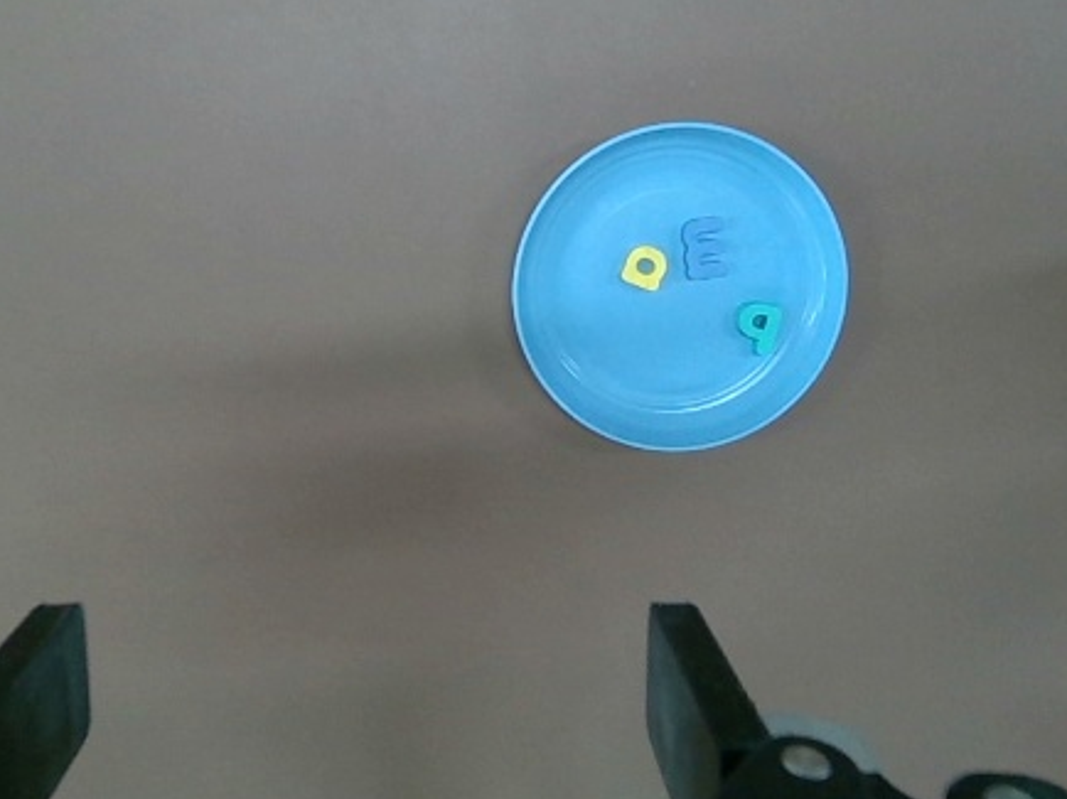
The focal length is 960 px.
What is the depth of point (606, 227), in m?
0.572
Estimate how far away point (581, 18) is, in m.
0.561
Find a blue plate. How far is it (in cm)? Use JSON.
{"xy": [682, 266], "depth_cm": 57.5}
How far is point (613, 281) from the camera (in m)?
0.576
